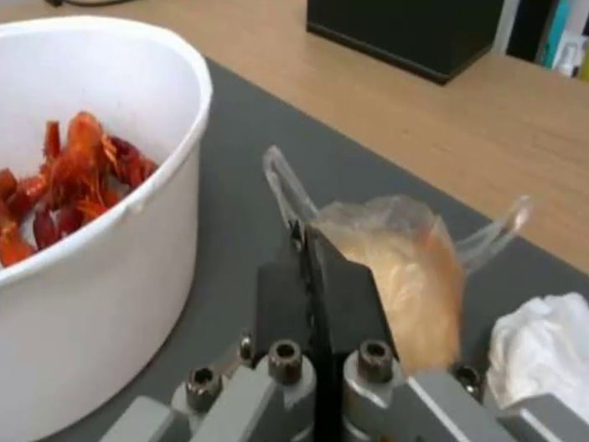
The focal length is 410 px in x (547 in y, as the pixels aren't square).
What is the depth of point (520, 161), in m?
0.35
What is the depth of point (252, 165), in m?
0.34
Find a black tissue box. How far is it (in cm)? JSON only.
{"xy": [420, 12], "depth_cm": 41.9}
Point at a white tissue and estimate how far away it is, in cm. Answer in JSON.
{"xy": [551, 349], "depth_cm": 18.4}
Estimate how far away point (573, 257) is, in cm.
27.5
